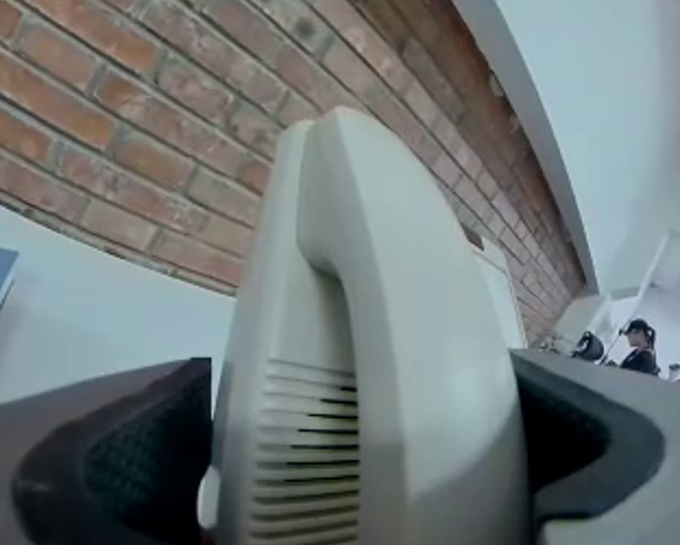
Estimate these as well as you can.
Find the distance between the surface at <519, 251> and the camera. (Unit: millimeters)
1200 mm.
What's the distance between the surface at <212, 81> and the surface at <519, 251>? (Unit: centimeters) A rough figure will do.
121 cm.
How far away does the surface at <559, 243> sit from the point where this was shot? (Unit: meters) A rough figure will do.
1.42 m.
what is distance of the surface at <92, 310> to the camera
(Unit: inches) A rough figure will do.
15 in.
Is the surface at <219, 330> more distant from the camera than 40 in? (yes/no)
No.
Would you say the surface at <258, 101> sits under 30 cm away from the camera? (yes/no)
No.
